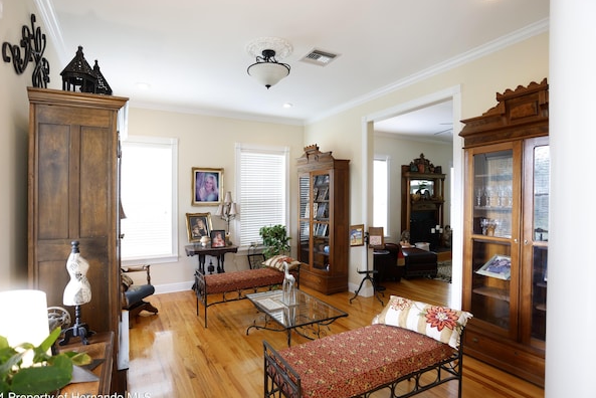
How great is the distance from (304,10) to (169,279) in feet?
13.7

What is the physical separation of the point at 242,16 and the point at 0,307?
2.44 metres

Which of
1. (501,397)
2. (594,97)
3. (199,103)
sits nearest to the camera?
(594,97)

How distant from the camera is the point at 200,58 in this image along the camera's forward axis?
3.22 m

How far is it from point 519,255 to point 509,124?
3.56 feet

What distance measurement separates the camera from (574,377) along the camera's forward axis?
1.23 meters

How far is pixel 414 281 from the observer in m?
5.69

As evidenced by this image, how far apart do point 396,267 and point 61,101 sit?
5.36 meters

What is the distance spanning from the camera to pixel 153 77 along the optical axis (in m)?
3.71

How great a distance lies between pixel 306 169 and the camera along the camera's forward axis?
17.4 feet

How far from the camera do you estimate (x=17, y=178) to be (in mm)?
1761

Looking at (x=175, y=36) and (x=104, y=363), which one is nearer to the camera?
(x=104, y=363)

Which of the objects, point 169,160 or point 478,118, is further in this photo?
point 169,160

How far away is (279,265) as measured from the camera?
4.18 meters

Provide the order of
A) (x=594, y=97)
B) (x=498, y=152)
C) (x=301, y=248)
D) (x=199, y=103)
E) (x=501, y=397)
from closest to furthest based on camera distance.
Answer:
(x=594, y=97) → (x=501, y=397) → (x=498, y=152) → (x=199, y=103) → (x=301, y=248)

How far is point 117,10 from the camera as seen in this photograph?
2.39m

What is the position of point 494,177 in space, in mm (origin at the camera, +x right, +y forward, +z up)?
(1771, 2842, 194)

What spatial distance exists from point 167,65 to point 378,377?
3.52 meters

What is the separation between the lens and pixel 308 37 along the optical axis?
283cm

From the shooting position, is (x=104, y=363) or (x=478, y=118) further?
(x=478, y=118)

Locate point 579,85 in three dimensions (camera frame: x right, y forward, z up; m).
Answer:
(1.07, 1.21, 0.43)

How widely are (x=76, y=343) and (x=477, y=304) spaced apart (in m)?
3.13

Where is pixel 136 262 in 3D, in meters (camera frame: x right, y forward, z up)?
(-2.45, 4.59, -0.96)
